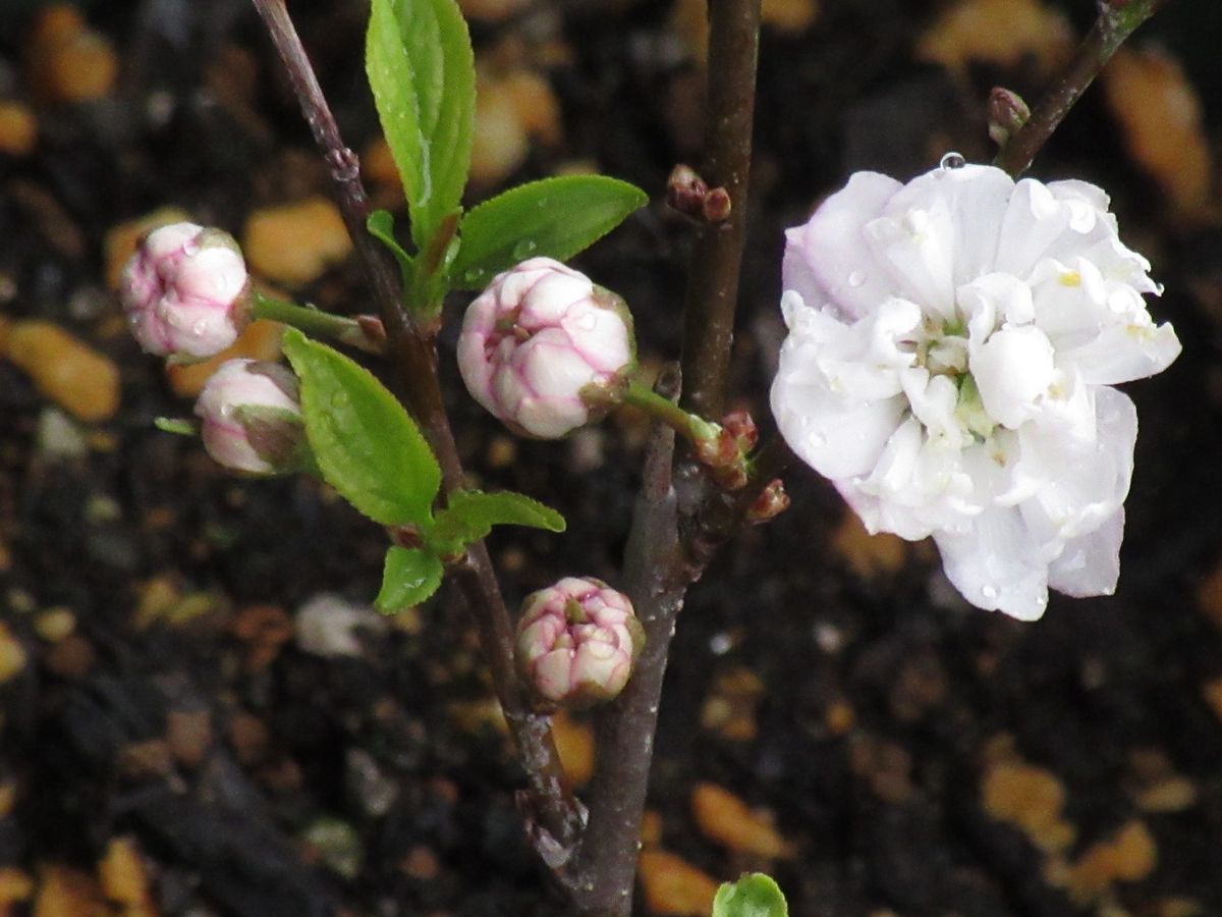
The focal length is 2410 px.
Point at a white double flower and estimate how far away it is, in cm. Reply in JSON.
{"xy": [974, 371], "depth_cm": 15.9}
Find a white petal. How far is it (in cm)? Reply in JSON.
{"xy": [1081, 471], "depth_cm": 16.1}
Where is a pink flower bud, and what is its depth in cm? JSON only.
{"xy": [546, 348], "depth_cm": 15.3}
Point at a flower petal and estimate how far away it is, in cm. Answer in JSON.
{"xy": [841, 250], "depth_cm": 15.8}
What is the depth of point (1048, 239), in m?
0.156
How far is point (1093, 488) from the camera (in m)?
0.160
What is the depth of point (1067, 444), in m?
0.158
